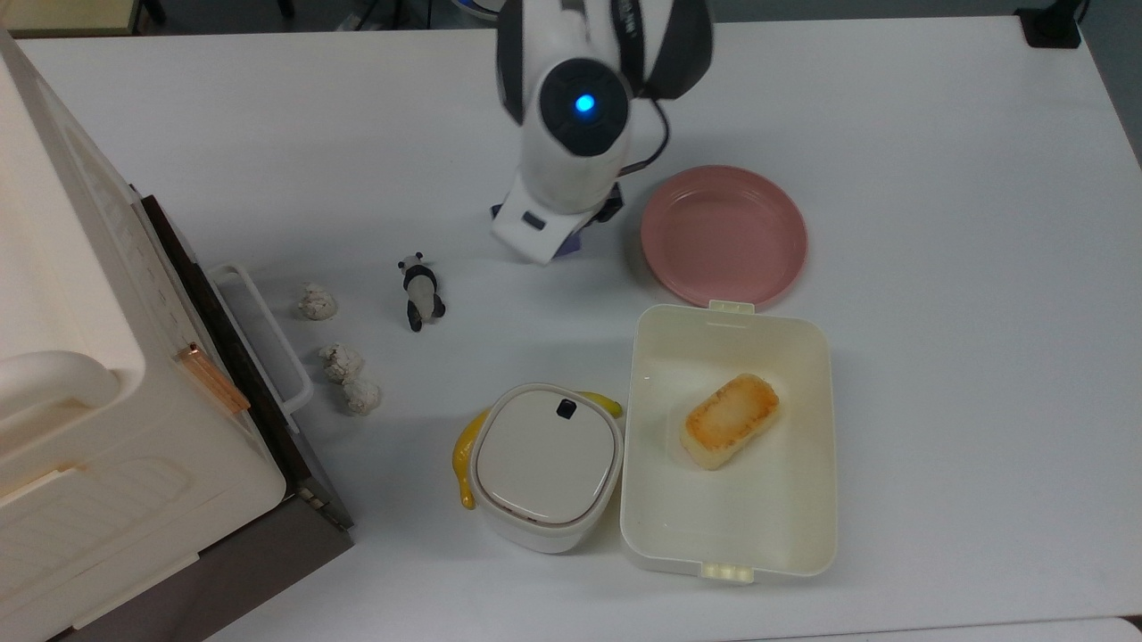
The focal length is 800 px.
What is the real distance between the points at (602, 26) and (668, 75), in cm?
6.8
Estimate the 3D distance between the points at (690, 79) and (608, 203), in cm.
21.2
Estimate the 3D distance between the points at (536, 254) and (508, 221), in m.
0.04
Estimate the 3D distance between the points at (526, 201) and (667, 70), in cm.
16.7
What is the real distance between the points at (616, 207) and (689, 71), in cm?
21.4
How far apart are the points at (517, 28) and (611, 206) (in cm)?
25.5
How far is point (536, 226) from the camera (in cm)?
71.7
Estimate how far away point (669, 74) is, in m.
0.65
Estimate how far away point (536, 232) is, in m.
0.72
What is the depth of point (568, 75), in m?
0.58
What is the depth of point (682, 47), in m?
0.64
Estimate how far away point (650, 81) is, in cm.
65.8
